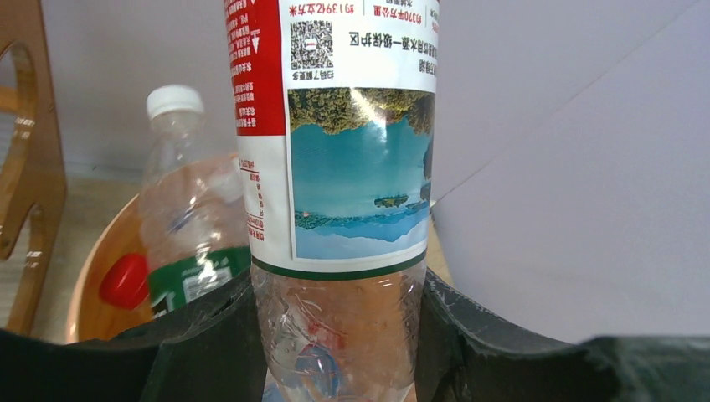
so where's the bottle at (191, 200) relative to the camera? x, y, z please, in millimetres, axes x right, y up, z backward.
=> (-93, 2, -199)
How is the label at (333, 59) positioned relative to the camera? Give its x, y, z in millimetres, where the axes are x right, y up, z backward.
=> (-6, 31, -77)
